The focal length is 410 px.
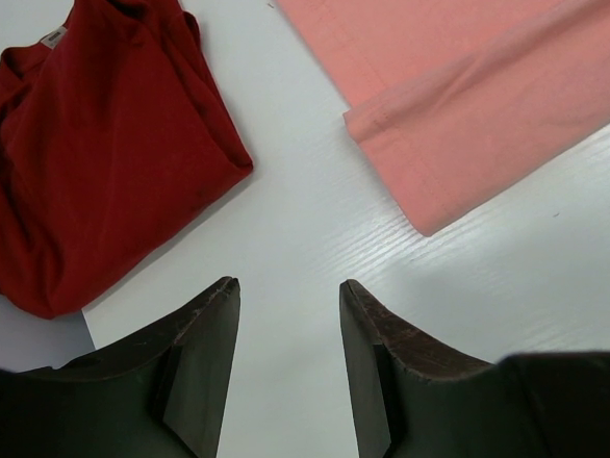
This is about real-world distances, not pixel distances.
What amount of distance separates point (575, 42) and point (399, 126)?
3.68 inches

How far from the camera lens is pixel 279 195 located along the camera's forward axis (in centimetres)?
28.2

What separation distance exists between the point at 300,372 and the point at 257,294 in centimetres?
6.1

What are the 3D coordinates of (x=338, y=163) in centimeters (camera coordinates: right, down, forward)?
(2.2, -4.2, 26.5)

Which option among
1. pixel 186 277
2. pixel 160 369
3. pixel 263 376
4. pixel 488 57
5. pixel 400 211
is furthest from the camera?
pixel 186 277

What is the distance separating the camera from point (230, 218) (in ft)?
0.977

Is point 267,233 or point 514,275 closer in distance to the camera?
point 514,275

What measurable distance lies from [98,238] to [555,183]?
0.303 m

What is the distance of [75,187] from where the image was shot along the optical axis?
33.4 cm

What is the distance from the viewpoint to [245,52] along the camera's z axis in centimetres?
29.7

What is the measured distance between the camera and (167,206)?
0.910 feet

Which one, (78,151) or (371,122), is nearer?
(371,122)

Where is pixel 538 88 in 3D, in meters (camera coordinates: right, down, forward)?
(0.121, -0.072, 0.212)

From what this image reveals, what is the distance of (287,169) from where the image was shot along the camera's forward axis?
0.919 ft

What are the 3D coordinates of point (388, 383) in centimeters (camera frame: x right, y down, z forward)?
(1.3, 2.5, 6.4)

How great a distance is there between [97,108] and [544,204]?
0.320 m

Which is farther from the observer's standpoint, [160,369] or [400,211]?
[400,211]

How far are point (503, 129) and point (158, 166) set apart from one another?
0.213 metres

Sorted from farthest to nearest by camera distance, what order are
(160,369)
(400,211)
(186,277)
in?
1. (186,277)
2. (400,211)
3. (160,369)

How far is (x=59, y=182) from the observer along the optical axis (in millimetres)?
343

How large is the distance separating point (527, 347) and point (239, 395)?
191 mm

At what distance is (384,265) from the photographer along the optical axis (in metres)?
0.251

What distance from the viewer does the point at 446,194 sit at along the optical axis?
9.03 inches
